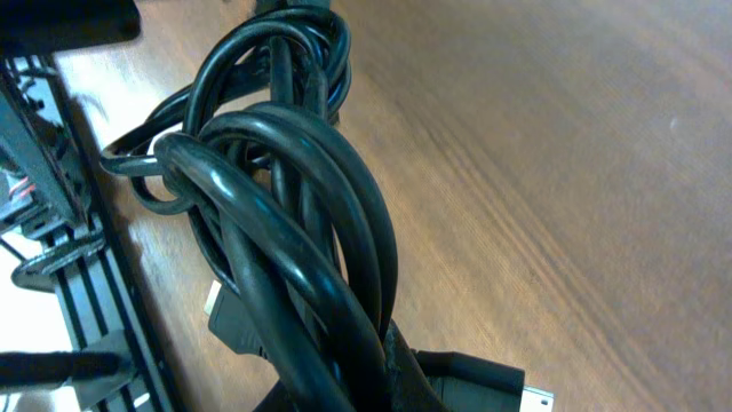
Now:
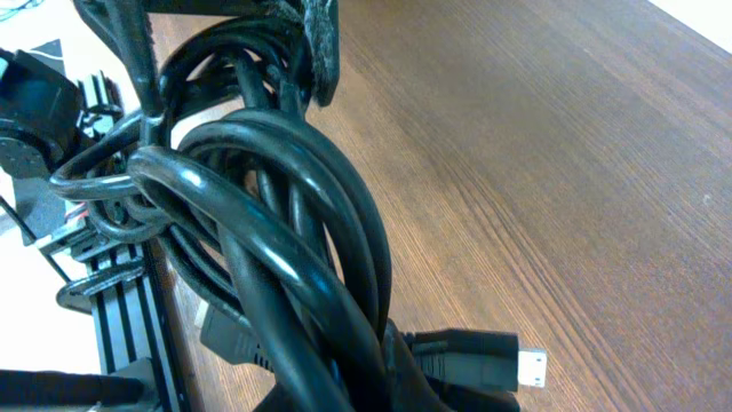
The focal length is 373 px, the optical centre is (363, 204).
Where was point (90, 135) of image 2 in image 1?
[27, 102]
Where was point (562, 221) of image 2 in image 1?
[534, 155]
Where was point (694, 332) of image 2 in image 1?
[661, 252]
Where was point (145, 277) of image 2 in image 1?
[108, 249]
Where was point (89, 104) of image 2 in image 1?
[19, 67]
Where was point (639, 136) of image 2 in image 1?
[609, 63]
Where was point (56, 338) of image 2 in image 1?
[20, 320]
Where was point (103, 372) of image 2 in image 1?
[74, 348]
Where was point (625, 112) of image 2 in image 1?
[594, 39]
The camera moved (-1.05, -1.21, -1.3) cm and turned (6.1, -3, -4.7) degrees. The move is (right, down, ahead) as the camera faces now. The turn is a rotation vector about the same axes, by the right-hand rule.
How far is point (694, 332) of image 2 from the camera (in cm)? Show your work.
Match in image 1: (661, 252)
Lens distortion: small
Without the rotation = (661, 252) rotated by (-6.1, 3, 4.7) degrees = (695, 323)
Disparity in y = 323 - 332 = -9 px, too small to triangulate
Depth ~ 32.8 cm
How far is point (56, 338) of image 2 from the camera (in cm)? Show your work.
Match in image 1: (20, 320)
Lens distortion: small
Without the rotation = (20, 320) rotated by (-6.1, 3, 4.7) degrees = (34, 331)
Disparity in x = 34 - 56 = -22 px
Pixels from centre = 34 - 363 = -329 px
Depth = (focal length * move right - pixels from centre * move ahead) / disparity = (373 * (-1.05) - (-329) * (-1.3)) / (-22) = (-391.65 - 427.7) / (-22) = -819.35 / (-22) = 37.2 cm
